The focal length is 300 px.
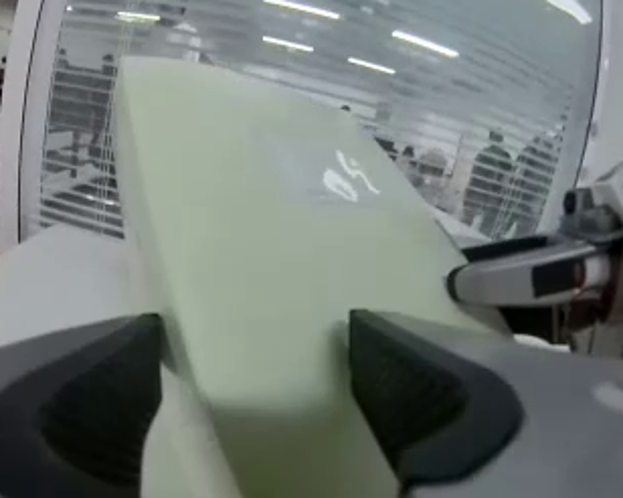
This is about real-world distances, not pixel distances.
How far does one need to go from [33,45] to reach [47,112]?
0.384ft

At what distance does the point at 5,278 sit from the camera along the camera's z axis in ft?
0.844

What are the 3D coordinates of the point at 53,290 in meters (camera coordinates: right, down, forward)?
(-0.292, 0.066, 0.284)

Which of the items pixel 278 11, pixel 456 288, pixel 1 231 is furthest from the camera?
pixel 1 231

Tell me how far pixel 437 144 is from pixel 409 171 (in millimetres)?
65

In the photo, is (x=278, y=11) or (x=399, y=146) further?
(x=399, y=146)

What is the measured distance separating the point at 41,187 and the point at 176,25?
1.224 ft

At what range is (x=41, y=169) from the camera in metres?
0.384

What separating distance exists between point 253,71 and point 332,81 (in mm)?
121

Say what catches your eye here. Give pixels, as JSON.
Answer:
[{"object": "board", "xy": [270, 264]}]

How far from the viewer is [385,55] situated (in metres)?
0.404

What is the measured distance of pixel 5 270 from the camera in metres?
0.267

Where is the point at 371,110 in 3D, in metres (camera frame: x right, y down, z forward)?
(0.099, -0.208, 0.440)

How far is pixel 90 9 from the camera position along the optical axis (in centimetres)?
29.1

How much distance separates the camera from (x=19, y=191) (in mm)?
379

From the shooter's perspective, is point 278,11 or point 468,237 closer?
point 278,11

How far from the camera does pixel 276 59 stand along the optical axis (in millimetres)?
386

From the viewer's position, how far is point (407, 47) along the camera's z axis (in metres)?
0.402
